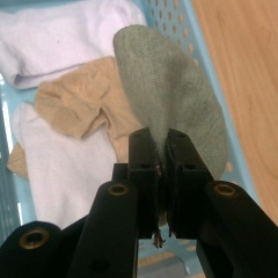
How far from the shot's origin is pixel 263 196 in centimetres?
27.5

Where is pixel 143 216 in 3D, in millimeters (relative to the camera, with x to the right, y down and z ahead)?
(1, 24, 79)

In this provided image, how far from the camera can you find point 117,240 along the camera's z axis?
54mm

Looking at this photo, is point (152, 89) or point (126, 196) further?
point (152, 89)

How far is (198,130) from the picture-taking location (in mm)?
141

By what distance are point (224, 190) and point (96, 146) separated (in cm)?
17.3

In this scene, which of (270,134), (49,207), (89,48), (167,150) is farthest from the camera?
(270,134)

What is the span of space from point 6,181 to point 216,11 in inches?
12.25

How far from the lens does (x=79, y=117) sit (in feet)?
0.76

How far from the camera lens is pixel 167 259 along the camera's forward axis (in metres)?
0.17

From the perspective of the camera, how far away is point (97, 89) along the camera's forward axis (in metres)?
0.25

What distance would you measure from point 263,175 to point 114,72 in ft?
0.64

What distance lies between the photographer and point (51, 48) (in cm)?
25.4

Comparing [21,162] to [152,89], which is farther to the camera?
[21,162]

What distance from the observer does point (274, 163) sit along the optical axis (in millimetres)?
286

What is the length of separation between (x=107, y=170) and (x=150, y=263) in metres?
0.09

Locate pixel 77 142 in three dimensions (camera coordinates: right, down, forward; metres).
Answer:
(-0.057, 0.003, 0.229)

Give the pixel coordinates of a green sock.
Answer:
(170,94)
